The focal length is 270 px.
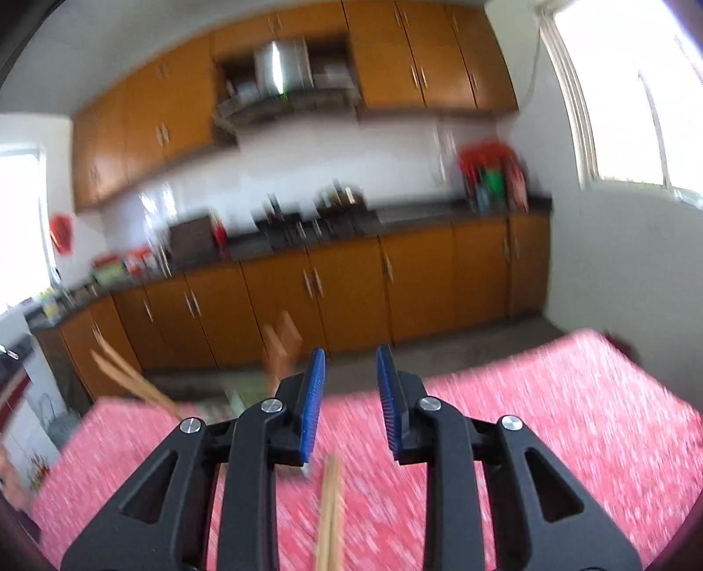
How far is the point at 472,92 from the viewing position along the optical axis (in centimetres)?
128.1

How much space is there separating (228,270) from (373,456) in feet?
4.25

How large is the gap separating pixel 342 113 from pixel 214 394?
2.04 m

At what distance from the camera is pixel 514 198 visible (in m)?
1.45

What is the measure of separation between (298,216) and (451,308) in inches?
41.02

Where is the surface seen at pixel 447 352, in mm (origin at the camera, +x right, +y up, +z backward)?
(570, -393, -1492)

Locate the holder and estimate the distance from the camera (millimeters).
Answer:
(240, 397), 304 millimeters

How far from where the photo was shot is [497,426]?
6.6cm

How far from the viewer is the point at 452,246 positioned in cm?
138.3

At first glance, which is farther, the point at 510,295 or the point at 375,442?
the point at 510,295

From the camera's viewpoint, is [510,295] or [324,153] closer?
[510,295]

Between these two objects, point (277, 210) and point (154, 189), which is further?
point (154, 189)

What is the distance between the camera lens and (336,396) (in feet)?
4.28

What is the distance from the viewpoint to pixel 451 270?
4.684 ft

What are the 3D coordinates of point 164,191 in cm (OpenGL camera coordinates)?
(-150.8, 76.1, -171.6)

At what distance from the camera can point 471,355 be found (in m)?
1.41

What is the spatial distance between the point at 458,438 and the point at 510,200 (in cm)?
194.1

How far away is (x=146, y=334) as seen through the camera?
1470mm
